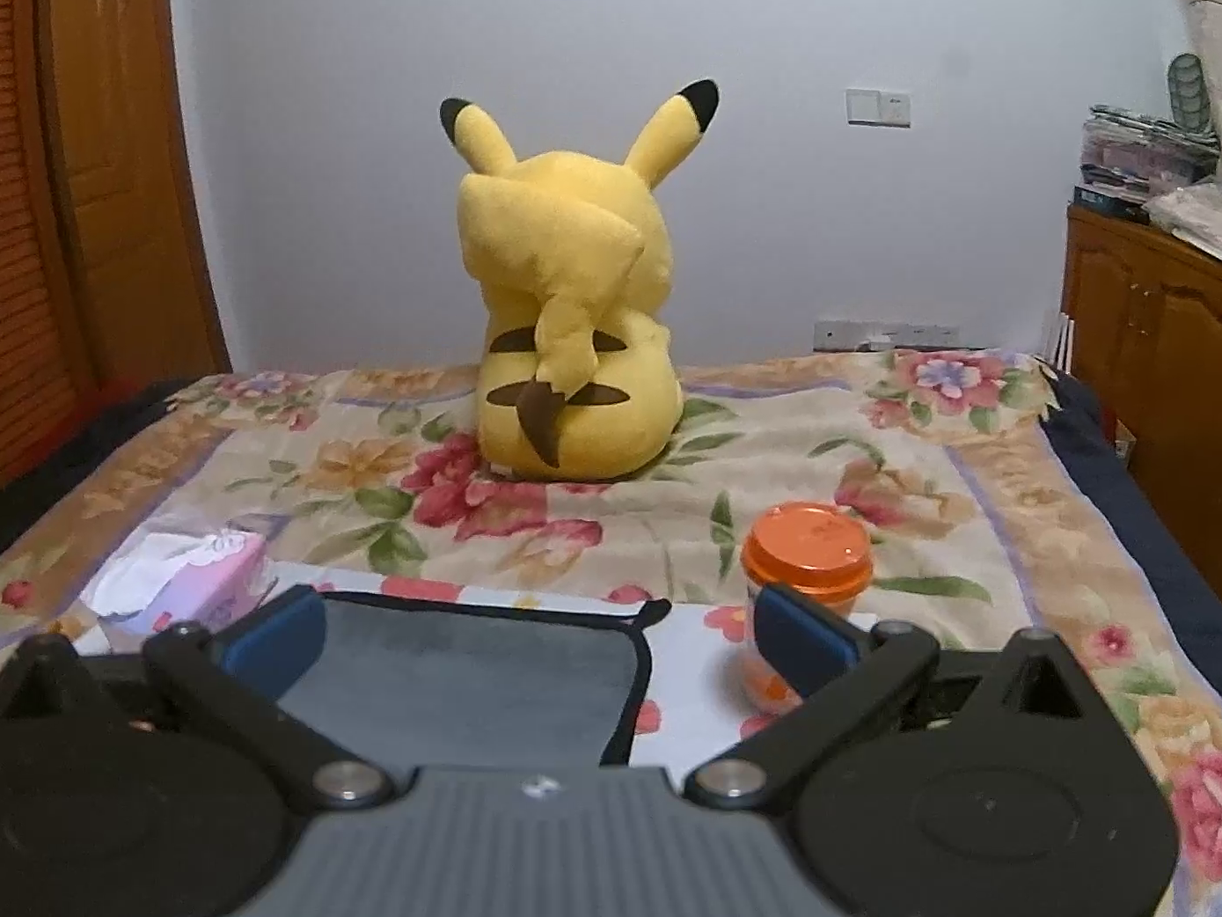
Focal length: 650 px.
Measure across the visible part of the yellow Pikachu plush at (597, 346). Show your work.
Physical size: about 35.1 cm
Opposite edges: (583, 154), (608, 481)
Size in the image = sqrt((608 - 583)^2 + (481 - 154)^2) = 328 px
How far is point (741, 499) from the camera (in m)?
0.638
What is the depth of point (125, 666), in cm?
7.8
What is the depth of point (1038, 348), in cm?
139.6
